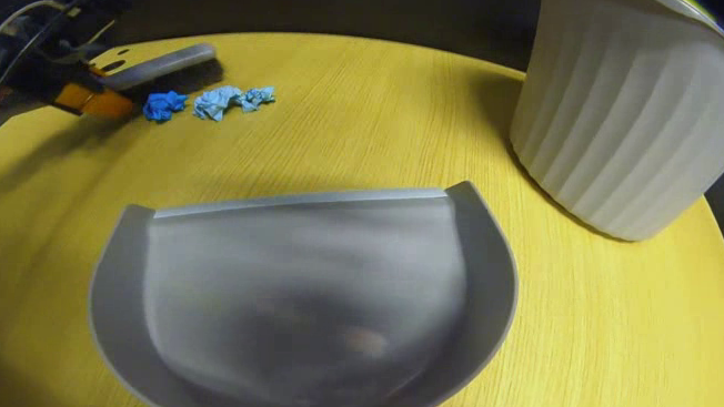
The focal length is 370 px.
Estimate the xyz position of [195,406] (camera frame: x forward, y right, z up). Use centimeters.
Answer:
(11.1, -6.6, -9.2)

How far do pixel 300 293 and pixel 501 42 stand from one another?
507 mm

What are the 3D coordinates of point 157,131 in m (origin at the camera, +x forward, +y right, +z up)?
(0.315, -0.200, 0.094)

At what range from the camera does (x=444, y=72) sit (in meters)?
0.43

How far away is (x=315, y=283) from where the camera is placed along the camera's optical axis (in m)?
0.17

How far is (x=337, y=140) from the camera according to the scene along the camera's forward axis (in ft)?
0.99

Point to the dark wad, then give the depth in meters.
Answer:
(161, 103), 0.320 meters

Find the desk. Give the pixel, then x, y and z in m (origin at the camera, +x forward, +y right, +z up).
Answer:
[26, 261], at (0.196, -0.276, -0.035)

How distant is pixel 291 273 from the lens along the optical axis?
17.4 cm

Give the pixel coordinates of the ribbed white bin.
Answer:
[631, 105]

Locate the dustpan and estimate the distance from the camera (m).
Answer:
(302, 299), 0.165 m

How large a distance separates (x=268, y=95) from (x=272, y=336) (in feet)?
0.91

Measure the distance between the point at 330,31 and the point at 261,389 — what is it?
56.0cm

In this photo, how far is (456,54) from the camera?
0.49 m

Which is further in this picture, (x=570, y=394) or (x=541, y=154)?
(x=541, y=154)

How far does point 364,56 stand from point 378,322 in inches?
16.27

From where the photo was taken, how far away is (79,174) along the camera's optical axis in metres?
0.27

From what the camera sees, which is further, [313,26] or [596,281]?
[313,26]

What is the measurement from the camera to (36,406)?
4.57 inches

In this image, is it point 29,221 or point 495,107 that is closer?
point 29,221

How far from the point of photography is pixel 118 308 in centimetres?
13.2
